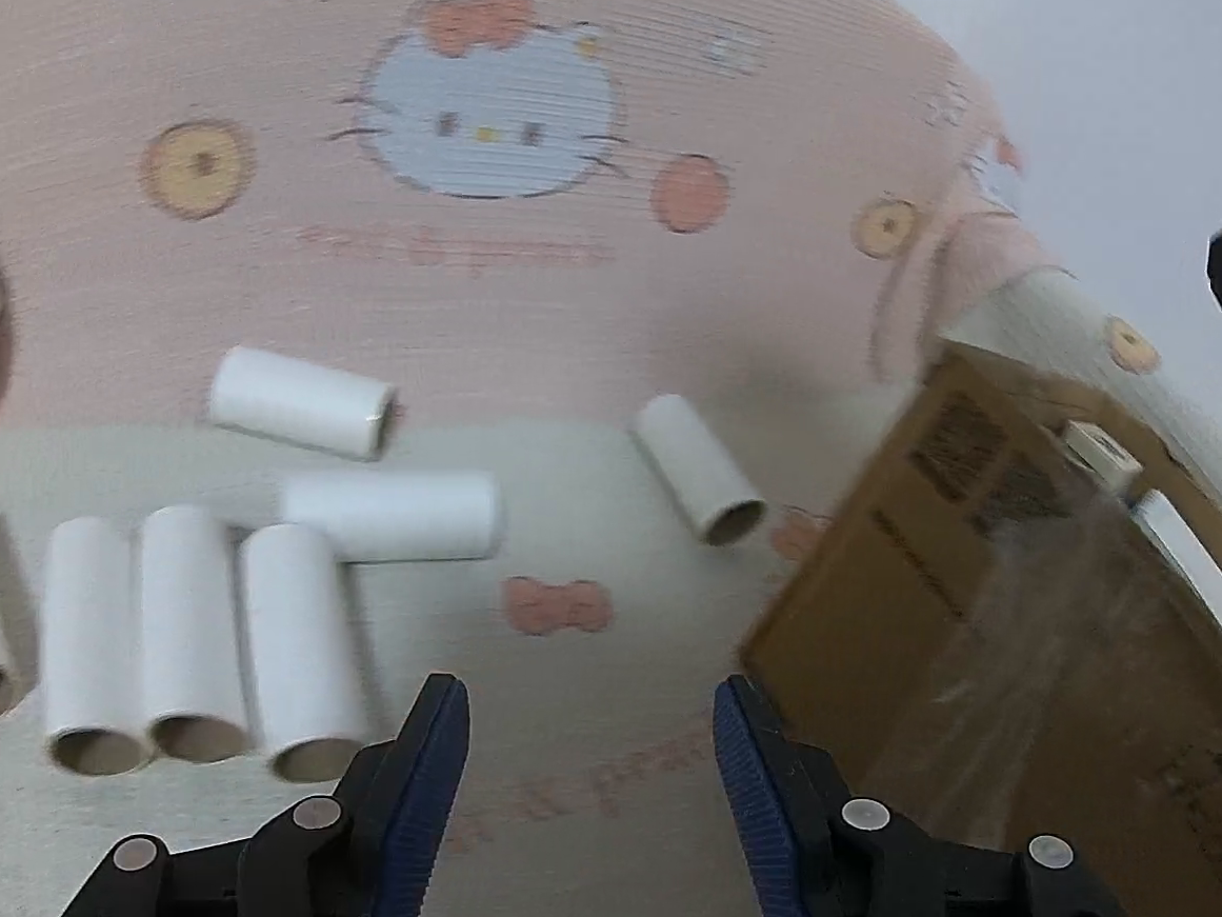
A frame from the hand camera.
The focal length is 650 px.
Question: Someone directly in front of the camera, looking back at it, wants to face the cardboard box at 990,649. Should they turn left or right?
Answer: left

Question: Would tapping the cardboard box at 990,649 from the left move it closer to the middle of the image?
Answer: no

